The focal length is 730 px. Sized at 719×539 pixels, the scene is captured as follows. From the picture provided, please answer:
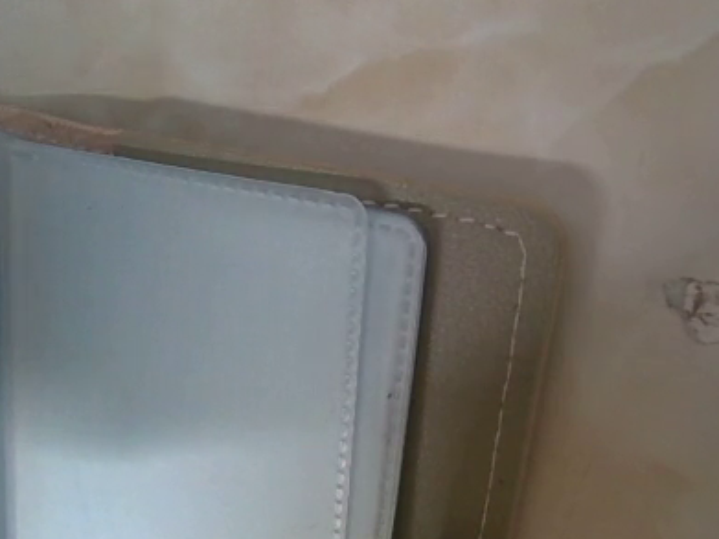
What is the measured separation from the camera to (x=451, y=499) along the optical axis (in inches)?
3.34

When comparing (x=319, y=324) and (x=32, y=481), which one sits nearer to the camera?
(x=319, y=324)

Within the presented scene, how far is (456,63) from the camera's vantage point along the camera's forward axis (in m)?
0.084

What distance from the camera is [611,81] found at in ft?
0.250

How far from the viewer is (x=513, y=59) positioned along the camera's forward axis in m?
0.081

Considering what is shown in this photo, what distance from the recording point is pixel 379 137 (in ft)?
0.292

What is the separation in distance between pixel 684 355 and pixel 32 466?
0.093 meters

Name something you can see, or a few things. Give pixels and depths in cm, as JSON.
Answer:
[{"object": "grey cover", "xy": [473, 368], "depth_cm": 8.2}]

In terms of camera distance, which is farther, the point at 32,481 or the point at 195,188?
the point at 32,481

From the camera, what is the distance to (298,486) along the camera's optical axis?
88 mm

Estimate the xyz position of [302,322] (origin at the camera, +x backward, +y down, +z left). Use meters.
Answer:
(-0.084, 0.006, 0.006)

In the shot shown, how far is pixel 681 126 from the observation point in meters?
0.074

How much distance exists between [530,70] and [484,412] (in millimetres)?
39

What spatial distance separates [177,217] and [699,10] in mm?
63

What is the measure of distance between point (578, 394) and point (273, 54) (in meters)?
0.056

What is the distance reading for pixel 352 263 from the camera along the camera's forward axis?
8.0 centimetres

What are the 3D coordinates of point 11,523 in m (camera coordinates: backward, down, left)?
(-0.116, 0.040, 0.054)

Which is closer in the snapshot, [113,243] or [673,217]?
[673,217]
